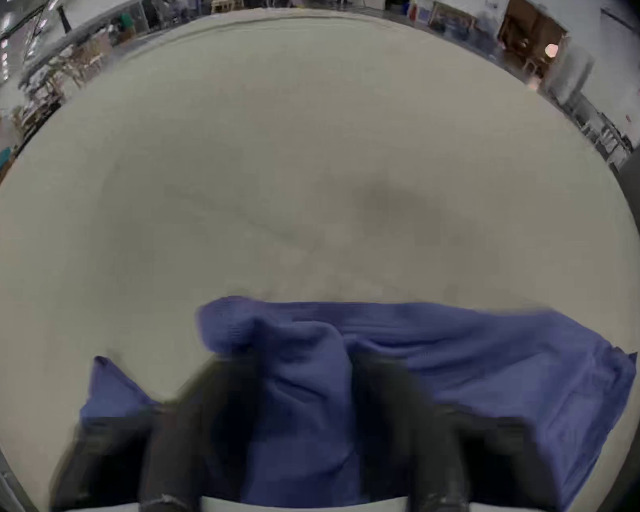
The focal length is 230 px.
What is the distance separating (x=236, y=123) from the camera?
7.99 inches

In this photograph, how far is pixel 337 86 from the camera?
0.20 metres

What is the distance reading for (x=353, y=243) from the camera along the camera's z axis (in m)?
0.20

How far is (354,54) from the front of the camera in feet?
0.65

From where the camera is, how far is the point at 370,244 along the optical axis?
0.649 feet

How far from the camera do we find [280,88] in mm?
198

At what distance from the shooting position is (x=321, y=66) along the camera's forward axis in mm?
197

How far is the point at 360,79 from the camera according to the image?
196 mm
